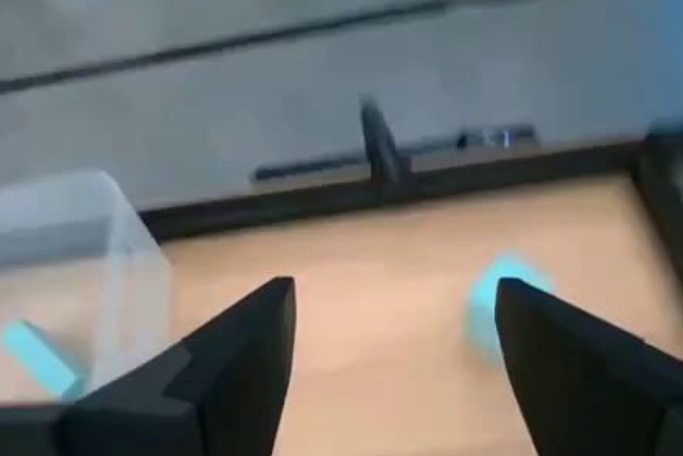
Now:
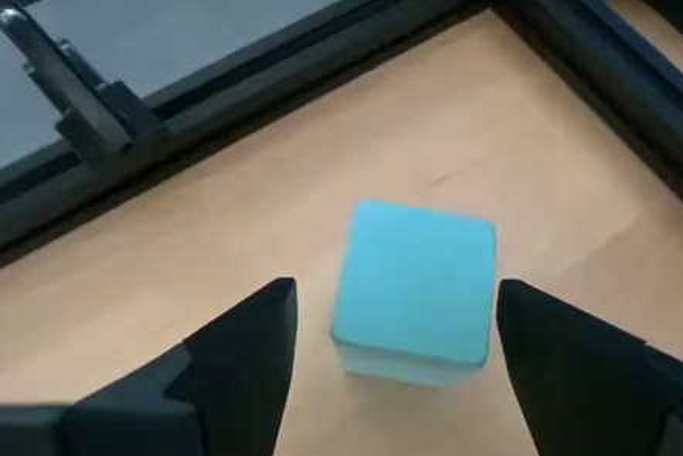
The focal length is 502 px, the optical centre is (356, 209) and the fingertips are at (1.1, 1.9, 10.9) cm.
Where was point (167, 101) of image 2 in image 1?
[424, 173]
